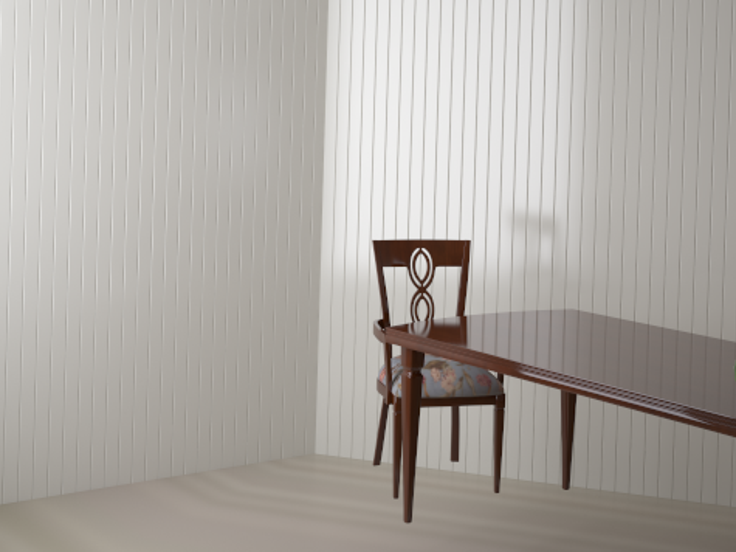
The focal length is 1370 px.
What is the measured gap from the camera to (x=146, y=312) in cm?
506

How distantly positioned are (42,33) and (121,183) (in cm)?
60

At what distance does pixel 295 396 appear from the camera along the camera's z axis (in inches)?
216

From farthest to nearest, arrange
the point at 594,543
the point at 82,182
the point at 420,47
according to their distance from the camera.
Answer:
the point at 420,47 → the point at 82,182 → the point at 594,543

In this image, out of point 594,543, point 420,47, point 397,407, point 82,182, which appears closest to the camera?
point 397,407

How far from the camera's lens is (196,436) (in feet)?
17.2

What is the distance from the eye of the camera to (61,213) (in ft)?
15.8

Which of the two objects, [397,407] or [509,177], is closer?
[397,407]

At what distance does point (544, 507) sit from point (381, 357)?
91 cm

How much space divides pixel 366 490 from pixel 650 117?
169 cm

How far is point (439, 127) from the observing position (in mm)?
5208

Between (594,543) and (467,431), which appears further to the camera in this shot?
(467,431)

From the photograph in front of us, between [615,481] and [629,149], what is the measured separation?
1.22 metres

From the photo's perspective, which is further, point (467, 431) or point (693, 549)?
point (467, 431)

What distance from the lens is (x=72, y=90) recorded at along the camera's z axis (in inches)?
188

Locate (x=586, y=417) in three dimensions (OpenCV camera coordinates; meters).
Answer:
(0.81, 0.52, 5.11)

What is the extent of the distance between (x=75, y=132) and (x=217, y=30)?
67 cm

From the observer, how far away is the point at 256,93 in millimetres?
5199

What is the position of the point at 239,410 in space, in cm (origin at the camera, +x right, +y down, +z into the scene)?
(-49, 50, 534)

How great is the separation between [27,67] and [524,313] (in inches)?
74.3

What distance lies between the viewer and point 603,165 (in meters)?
4.98

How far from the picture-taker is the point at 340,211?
5.41 m

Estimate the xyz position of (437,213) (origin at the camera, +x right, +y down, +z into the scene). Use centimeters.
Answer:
(27, -24, 525)
